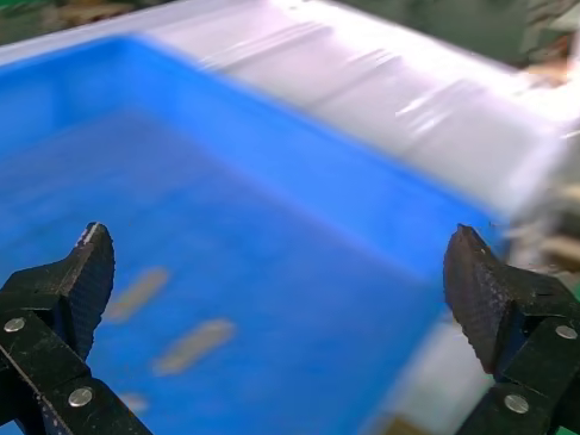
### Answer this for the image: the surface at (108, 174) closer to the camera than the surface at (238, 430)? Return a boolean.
false

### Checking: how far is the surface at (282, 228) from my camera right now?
~40.2 cm

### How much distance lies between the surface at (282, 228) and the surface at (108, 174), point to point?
~15.7 cm

